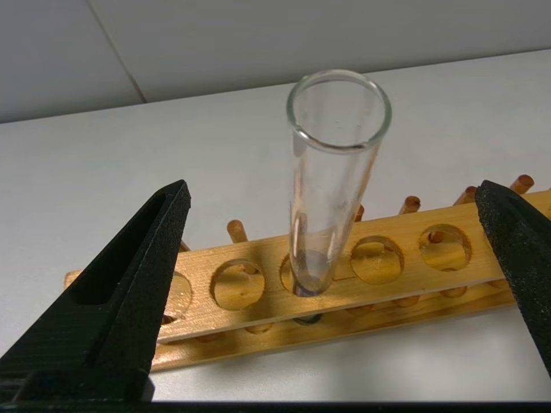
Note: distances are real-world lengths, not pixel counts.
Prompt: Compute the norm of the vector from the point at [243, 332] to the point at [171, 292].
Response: 74 mm

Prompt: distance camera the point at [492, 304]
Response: 209 mm

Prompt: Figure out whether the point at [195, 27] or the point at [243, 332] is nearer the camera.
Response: the point at [243, 332]

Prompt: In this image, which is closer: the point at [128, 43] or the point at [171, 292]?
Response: the point at [171, 292]

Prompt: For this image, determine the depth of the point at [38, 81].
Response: 310 mm

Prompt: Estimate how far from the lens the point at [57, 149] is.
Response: 318 mm

